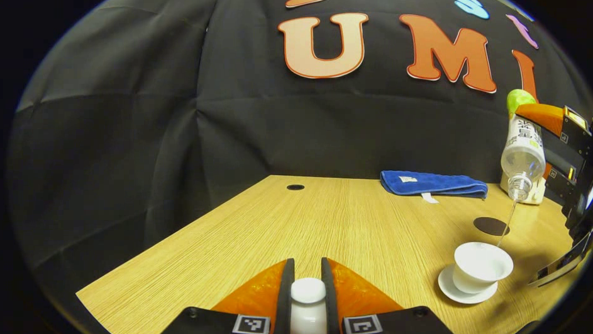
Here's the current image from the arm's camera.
From the camera, how far is pixel (378, 324)?
(1) 2.1in (2) 8.9in (3) 4.3in
1
So how far away from us is pixel (258, 309) in this picture?
(1) 3.0in (2) 1.6in
1
In the actual world, pixel (145, 171) is how far from pixel (399, 50)?
(1) 91.6in (2) 36.3in (3) 57.6in
2
Pixel (193, 291) — depth?
(1) 3.1in (2) 14.7in (3) 6.7in (4) 1.4in
3
How far away does pixel (399, 50) sit from the point where this was shot?
(1) 9.5in (2) 4.4in (3) 20.6in
3
